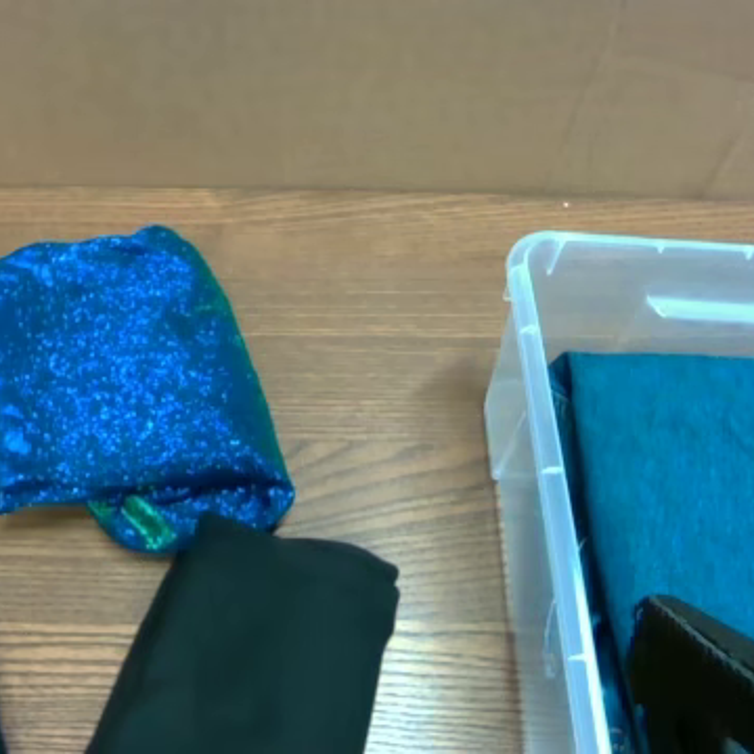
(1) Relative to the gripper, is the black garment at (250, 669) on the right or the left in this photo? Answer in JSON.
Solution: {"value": "left"}
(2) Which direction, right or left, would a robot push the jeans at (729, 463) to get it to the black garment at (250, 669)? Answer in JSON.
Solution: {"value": "left"}
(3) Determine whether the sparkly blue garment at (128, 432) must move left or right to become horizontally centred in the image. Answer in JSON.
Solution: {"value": "right"}
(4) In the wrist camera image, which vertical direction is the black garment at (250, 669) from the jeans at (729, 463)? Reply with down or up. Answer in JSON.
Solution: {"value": "down"}
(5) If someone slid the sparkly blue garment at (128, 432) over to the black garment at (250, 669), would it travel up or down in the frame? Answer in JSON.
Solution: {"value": "down"}
